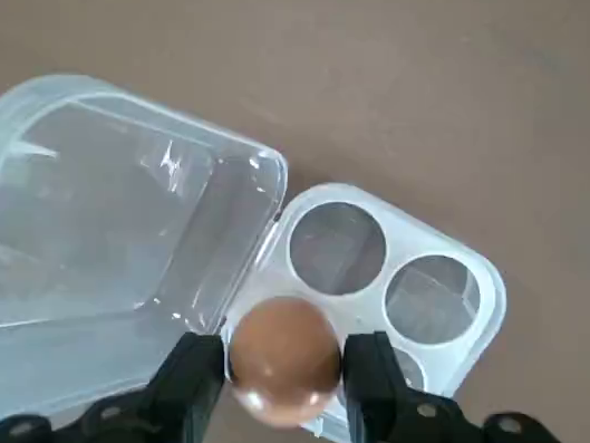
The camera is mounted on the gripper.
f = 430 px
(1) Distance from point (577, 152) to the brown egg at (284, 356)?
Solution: It comes to 16.8 cm.
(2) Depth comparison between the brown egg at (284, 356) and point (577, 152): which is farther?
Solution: Point (577, 152), I'd say.
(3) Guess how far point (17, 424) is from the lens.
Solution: It's roughly 9.1 cm from the lens.
